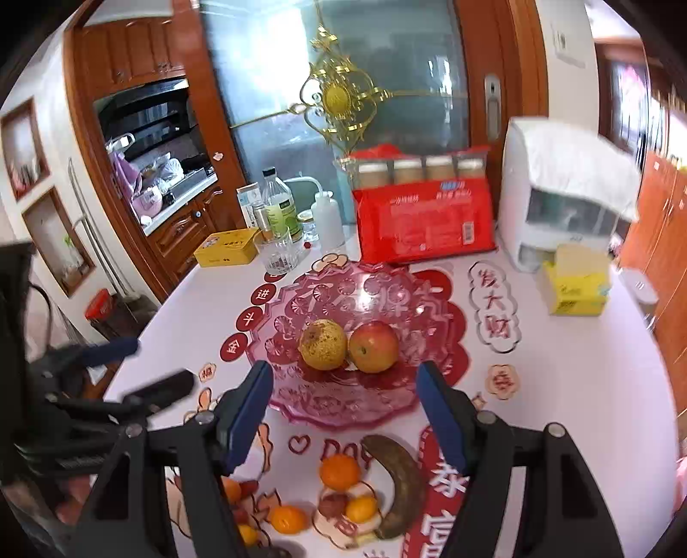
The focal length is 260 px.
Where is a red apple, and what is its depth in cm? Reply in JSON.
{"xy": [374, 346], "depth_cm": 32.5}
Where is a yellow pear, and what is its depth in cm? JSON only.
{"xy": [323, 344], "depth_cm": 33.8}
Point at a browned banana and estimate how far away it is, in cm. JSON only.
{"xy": [399, 480], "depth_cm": 22.3}
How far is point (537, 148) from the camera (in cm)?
27.5
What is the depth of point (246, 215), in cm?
68.3
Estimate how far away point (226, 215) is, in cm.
171.5
